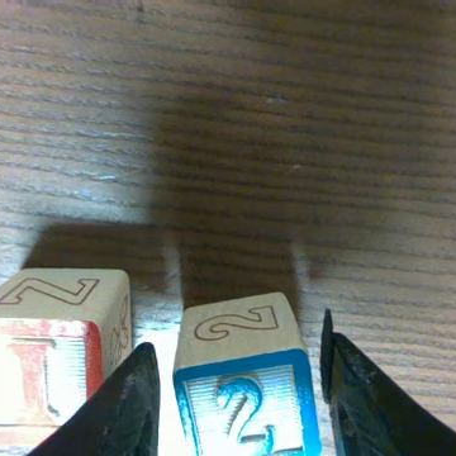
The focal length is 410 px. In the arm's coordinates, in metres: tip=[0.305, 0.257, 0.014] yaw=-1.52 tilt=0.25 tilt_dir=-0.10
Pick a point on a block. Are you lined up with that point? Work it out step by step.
Block: at (243, 381)
Spot straight below the gripper: (232, 377)
Offset right in the picture ≈ 0.002 m
Offset up in the picture ≈ 0.003 m
Picture right, in the arm's axes = (cos(yaw), sin(yaw)) = (cos(-1.52), sin(-1.52)) = (0.051, -0.999)
Picture up, in the arm's axes = (-sin(yaw), cos(yaw)) = (0.999, 0.051)
Move = offset right × picture right + offset up × picture up = 0.002 × (0.051, -0.999) + 0.003 × (0.999, 0.051) = (0.003, -0.002) m
New position = tip + move = (0.305, 0.257) + (0.003, -0.002) = (0.308, 0.255) m
Distance to move = √(0.003² + (-0.002)²) = 0.004 m
Lined up (within 0.02 m)? 0.004 < 0.02, so yes
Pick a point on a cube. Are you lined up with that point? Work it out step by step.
Cube: at (43, 336)
Spot straight below the gripper: (232, 377)
Offset right in the picture ≈ -0.039 m
Offset up in the picture ≈ 0.014 m
Picture right, in the arm's axes = (cos(yaw), sin(yaw)) = (cos(-1.52), sin(-1.52)) = (0.051, -0.999)
Picture up, in the arm's axes = (-sin(yaw), cos(yaw)) = (0.999, 0.051)
Move = offset right × picture right + offset up × picture up = -0.039 × (0.051, -0.999) + 0.014 × (0.999, 0.051) = (0.012, 0.040) m
New position = tip + move = (0.305, 0.257) + (0.012, 0.040) = (0.317, 0.297) m
Distance to move = √(0.012² + 0.040²) = 0.042 m
Lined up (within 0.02 m)? 0.042 ≥ 0.02, so no
